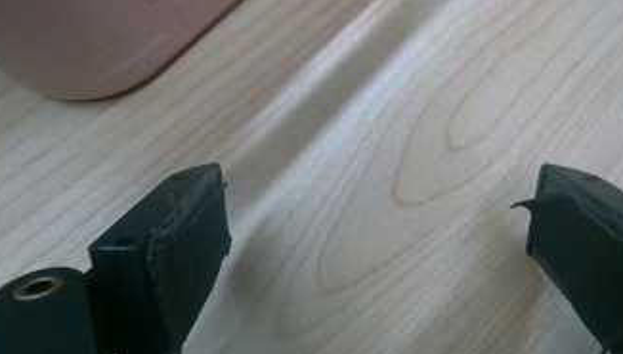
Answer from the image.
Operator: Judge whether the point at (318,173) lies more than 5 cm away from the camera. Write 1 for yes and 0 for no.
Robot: 1
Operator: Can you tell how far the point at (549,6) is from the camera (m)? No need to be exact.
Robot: 0.13 m
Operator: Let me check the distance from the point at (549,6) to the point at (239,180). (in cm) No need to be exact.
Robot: 11 cm
